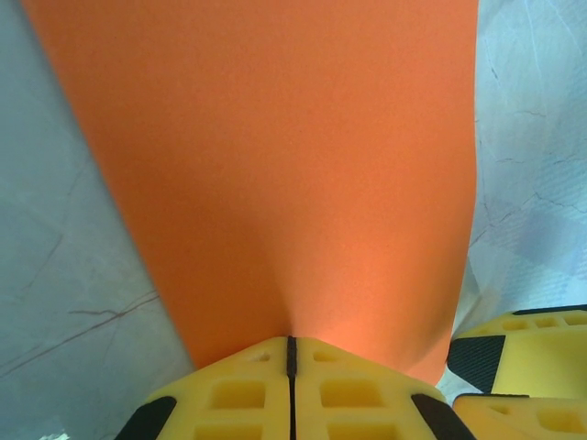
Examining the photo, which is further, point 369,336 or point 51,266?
point 369,336

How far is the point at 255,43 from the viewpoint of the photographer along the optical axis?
6.1cm

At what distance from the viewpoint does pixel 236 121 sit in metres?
0.064

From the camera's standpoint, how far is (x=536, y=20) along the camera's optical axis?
4.29 inches

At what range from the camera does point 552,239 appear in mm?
195

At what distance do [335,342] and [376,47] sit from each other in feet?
0.254

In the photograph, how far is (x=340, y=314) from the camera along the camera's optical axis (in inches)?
3.97

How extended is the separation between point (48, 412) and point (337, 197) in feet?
0.229

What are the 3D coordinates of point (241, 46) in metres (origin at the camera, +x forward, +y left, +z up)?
(0.059, 0.008, 0.029)

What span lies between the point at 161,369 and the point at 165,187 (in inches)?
1.52

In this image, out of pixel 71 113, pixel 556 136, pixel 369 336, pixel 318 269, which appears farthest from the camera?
pixel 556 136

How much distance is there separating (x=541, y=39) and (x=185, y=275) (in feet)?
0.429

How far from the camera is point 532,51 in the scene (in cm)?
11.4

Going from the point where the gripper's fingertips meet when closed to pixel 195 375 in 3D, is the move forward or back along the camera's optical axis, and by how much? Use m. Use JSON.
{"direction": "back", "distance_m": 0.022}

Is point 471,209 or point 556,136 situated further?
point 556,136

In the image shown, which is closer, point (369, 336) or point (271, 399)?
point (271, 399)

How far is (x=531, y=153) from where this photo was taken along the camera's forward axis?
0.141 m

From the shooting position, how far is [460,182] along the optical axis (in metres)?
0.115

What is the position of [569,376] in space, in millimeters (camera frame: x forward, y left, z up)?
(143, -112, -62)

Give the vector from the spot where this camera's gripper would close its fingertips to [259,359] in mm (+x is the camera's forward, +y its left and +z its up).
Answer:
(-15, 7, 5)

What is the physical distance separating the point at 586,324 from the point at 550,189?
0.200ft

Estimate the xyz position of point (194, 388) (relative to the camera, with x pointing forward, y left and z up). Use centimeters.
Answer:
(6.6, 1.7, -3.1)

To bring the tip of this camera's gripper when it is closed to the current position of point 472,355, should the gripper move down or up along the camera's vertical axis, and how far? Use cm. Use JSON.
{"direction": "down", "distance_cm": 2.3}

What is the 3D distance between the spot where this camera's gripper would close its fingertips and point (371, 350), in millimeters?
36

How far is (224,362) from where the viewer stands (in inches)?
2.98

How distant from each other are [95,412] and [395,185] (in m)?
0.084

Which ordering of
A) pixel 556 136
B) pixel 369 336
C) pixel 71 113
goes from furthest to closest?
pixel 556 136 → pixel 369 336 → pixel 71 113
